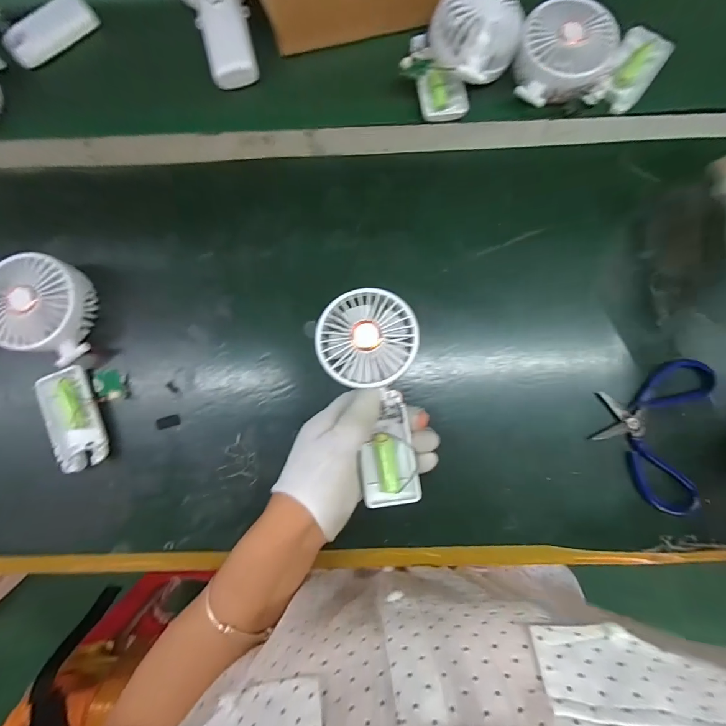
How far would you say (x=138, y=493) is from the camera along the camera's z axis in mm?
354

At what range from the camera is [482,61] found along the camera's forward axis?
0.355 meters

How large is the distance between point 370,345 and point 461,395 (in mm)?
109

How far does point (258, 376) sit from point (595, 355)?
33.1cm

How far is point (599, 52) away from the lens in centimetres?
35.0

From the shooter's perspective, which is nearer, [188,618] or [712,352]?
[188,618]

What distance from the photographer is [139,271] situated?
1.203 feet

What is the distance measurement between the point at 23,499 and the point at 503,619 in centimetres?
42.3

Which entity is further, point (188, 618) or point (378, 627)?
point (188, 618)

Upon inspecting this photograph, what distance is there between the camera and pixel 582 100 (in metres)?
0.366

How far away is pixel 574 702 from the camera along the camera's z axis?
0.178 metres

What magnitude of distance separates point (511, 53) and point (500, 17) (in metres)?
0.032

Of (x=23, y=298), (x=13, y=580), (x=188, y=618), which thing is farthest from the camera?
(x=13, y=580)

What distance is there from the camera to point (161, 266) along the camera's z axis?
0.368 m

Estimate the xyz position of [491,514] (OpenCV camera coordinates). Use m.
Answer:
(0.121, 0.142, 0.341)

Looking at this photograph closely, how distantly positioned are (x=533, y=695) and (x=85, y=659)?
665 mm

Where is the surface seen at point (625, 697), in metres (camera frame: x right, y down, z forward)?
(0.129, 0.165, 0.180)

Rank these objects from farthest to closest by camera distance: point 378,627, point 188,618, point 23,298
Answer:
1. point 23,298
2. point 188,618
3. point 378,627

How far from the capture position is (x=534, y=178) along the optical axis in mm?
367

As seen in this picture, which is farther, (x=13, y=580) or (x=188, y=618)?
(x=13, y=580)

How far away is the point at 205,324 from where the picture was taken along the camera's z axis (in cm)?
36.8

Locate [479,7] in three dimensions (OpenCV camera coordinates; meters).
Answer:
(0.109, -0.334, 0.342)

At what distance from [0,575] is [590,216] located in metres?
1.404
